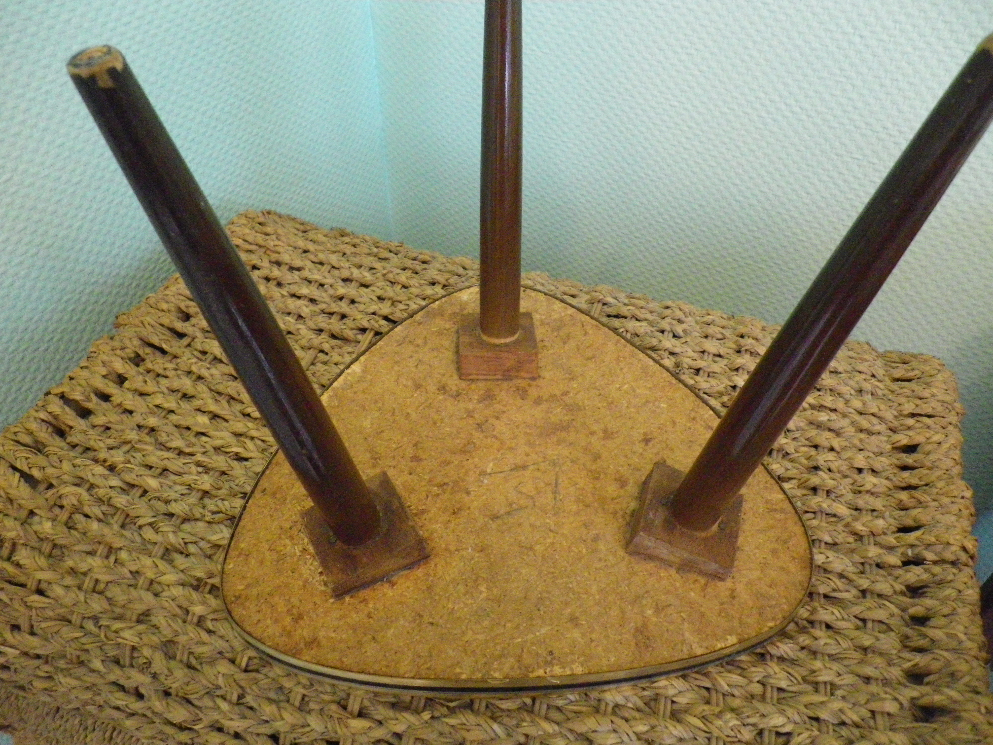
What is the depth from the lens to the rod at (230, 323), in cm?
36.0
